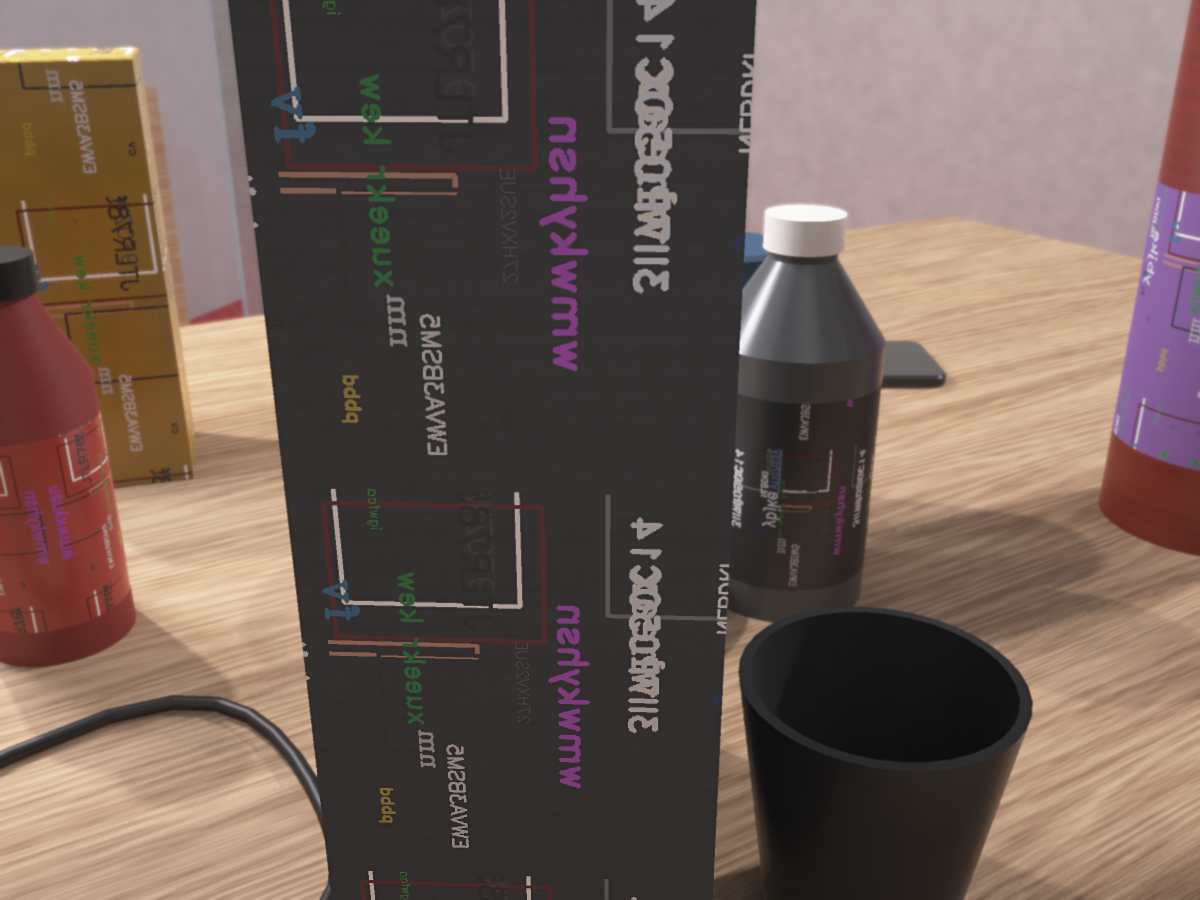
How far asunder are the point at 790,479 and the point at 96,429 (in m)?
0.257

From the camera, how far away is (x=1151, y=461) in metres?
0.515

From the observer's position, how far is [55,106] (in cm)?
50.8

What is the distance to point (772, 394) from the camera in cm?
42.6

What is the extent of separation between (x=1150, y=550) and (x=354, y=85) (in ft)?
1.580

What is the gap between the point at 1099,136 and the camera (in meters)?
3.646

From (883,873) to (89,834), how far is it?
233mm

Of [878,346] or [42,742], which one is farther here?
[878,346]

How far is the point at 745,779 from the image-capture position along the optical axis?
0.373 meters

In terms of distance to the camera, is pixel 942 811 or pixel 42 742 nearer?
pixel 942 811

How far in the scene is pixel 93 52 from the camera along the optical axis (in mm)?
539

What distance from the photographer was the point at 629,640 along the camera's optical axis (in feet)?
0.518

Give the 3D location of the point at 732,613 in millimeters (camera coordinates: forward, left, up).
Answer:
(468, -53, -66)

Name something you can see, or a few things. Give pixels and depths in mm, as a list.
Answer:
- box (99, 242): 534 mm
- bottle (803, 423): 427 mm

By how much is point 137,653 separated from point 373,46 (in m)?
0.366

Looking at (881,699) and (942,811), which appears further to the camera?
(881,699)

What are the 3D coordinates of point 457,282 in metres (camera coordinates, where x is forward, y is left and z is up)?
(0.140, 0.017, 0.020)

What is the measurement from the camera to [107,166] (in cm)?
52.3
